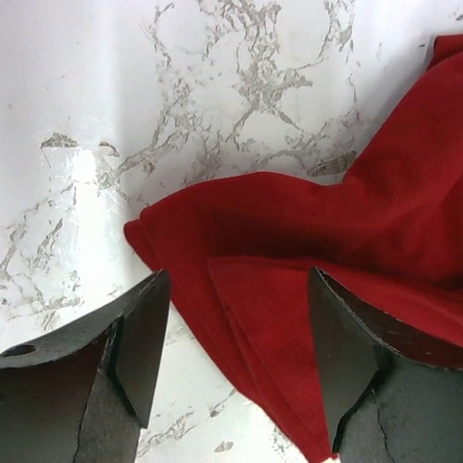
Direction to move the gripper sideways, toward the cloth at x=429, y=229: right.
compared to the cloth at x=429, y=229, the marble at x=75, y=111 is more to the left in this shot.
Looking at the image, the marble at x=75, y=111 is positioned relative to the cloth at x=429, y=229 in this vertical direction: up.
